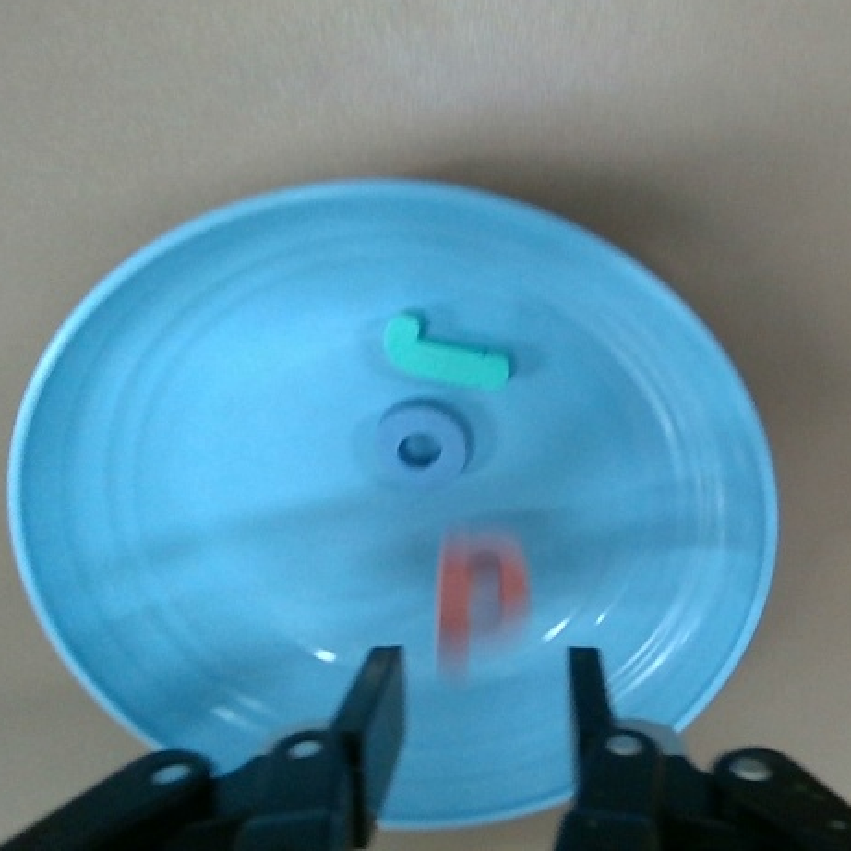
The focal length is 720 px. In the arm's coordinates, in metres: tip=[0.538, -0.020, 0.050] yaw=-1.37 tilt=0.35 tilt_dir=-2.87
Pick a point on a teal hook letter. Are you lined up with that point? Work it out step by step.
Teal hook letter: pixel (445, 357)
Going straight down, the gripper lands at: (487, 555)
Offset right in the image: about -0.009 m
Offset up in the image: about 0.063 m
Image right, in the arm's axes = (cos(yaw), sin(yaw)) = (cos(-1.37), sin(-1.37)) = (0.199, -0.980)
Image up, in the arm's axes = (-sin(yaw), cos(yaw)) = (0.980, 0.199)
Move = offset right * image right + offset up * image up = -0.009 * (0.199, -0.980) + 0.063 * (0.980, 0.199) = (0.060, 0.021) m
New position = tip + move = (0.538, -0.020) + (0.060, 0.021) = (0.598, 0.001) m
Distance to move = sqrt(0.060^2 + 0.021^2) = 0.064 m
Lined up (within 0.02 m)? 0.064 >= 0.02, so no
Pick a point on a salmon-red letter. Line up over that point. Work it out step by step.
Salmon-red letter: pixel (480, 602)
Going straight down, the gripper lands at: (487, 555)
Offset right in the image: about -0.003 m
Offset up in the image: about -0.017 m
Image right, in the arm's axes = (cos(yaw), sin(yaw)) = (cos(-1.37), sin(-1.37)) = (0.199, -0.980)
Image up, in the arm's axes = (-sin(yaw), cos(yaw)) = (0.980, 0.199)
Move = offset right * image right + offset up * image up = -0.003 * (0.199, -0.980) + (-0.017) * (0.980, 0.199) = (-0.017, 0.000) m
New position = tip + move = (0.538, -0.020) + (-0.017, 0.000) = (0.521, -0.020) m
Distance to move = sqrt((-0.017)^2 + 0.000^2) = 0.017 m
Lined up to begin with (within 0.02 m)? 0.017 < 0.02, so yes
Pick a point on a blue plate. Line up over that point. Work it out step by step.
Blue plate: pixel (172, 482)
Going straight down, the gripper lands at: (487, 555)
Offset right in the image: about -0.086 m
Offset up in the image: about 0.029 m
Image right, in the arm's axes = (cos(yaw), sin(yaw)) = (cos(-1.37), sin(-1.37)) = (0.199, -0.980)
Image up, in the arm's axes = (-sin(yaw), cos(yaw)) = (0.980, 0.199)
Move = offset right * image right + offset up * image up = -0.086 * (0.199, -0.980) + 0.029 * (0.980, 0.199) = (0.011, 0.090) m
New position = tip + move = (0.538, -0.020) + (0.011, 0.090) = (0.549, 0.070) m
Distance to move = sqrt(0.011^2 + 0.090^2) = 0.091 m
Lined up to begin with (within 0.02 m)? 0.091 >= 0.02, so no
